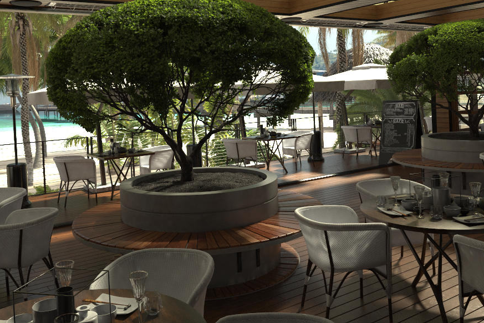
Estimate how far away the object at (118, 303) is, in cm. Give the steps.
Endpoints: (90, 303), (135, 310)
Physical size ≈ 21.5 cm
Apparent size = √((135 - 90)² + (310 - 303)²) = 46 px
Focal length ≈ 490 px
Distance from the camera = focal length · physical size / apparent size = 490 · 21.5 / 46 = 229.0 cm
